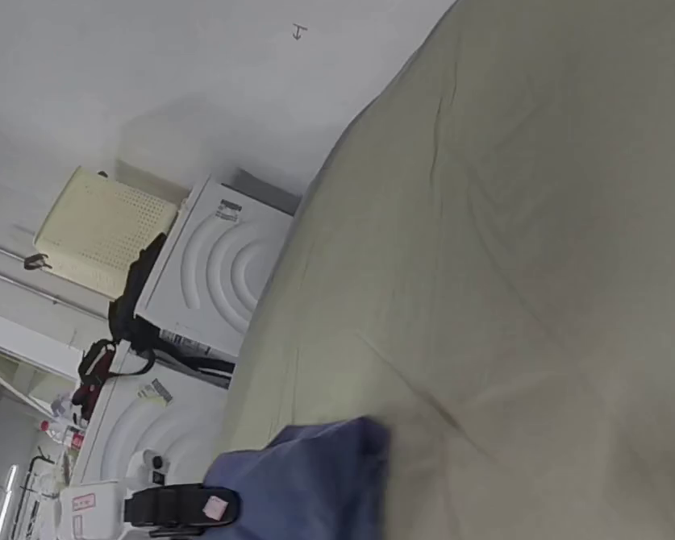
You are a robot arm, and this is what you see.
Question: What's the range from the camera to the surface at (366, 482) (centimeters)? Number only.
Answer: 30.8

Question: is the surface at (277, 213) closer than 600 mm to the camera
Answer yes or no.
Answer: no

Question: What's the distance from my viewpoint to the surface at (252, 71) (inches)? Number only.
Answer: 50.4

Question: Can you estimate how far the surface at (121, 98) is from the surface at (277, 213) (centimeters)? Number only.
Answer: 70.8

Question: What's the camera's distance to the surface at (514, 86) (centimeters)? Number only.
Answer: 39.4

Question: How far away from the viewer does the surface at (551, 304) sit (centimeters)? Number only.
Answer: 23.3

